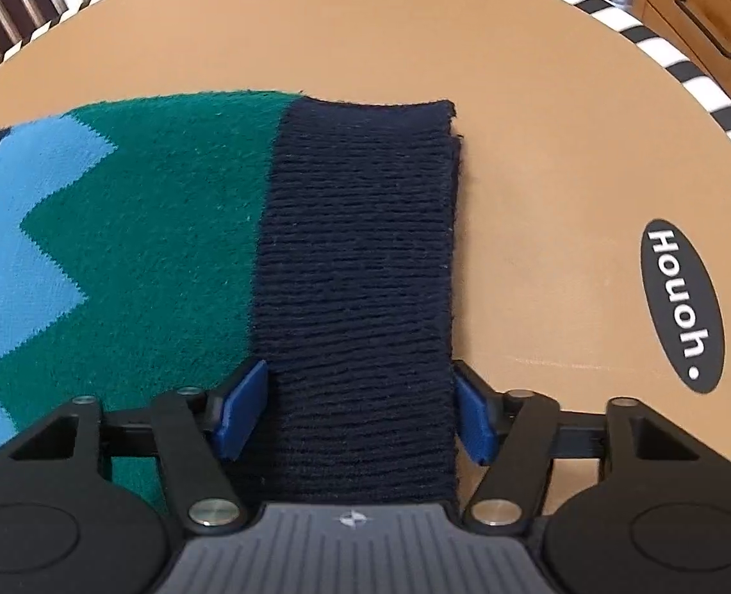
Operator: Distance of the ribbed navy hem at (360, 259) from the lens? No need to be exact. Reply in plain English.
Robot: The ribbed navy hem at (360, 259) has a depth from the camera of 173 mm.
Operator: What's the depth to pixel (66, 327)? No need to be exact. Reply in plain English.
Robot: The z-distance from the camera to pixel (66, 327) is 188 mm.
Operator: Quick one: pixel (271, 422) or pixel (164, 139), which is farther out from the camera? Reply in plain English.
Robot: In terms of distance to the camera, between pixel (164, 139) and pixel (271, 422) the larger belongs to pixel (164, 139).
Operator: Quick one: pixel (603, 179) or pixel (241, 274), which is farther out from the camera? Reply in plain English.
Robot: Of pixel (241, 274) and pixel (603, 179), the more remote from the camera is pixel (603, 179).
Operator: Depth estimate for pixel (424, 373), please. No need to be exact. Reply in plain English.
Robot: In this image, the depth of pixel (424, 373) is roughly 146 mm.
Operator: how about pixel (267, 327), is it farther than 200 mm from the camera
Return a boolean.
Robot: false
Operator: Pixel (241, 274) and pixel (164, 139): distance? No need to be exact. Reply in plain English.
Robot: The vector from pixel (241, 274) to pixel (164, 139) has a length of 85 mm.
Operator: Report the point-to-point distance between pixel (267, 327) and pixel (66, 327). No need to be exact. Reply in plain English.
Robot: The 3D distance between pixel (267, 327) and pixel (66, 327) comes to 106 mm.
